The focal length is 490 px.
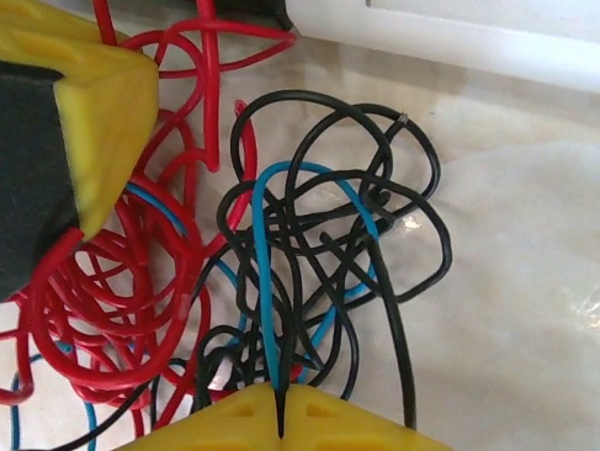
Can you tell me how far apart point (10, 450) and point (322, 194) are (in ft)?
0.438

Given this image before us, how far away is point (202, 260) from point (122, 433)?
64 mm

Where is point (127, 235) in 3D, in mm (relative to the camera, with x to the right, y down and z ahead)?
(-44, 3, 122)

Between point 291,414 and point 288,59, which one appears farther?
point 288,59

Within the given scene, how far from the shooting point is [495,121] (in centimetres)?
10.7

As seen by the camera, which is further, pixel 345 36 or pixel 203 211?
pixel 203 211

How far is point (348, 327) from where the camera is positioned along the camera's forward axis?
0.109m

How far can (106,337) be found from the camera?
0.124m

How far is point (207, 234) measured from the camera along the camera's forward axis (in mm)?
130

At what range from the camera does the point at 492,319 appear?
10.7 cm

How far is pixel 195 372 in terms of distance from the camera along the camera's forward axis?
11.6 cm

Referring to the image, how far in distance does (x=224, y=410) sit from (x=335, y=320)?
0.042m

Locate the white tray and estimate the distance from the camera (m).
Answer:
[497, 1], 0.078 m

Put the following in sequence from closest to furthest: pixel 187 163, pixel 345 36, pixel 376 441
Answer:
pixel 376 441 < pixel 345 36 < pixel 187 163

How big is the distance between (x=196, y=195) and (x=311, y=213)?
0.105ft

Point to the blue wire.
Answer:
(265, 248)

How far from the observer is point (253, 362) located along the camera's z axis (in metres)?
0.113

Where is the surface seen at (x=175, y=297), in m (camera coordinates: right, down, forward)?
(-0.029, 0.017, 0.112)

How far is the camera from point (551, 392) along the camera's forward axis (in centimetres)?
10.3

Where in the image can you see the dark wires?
(373,211)
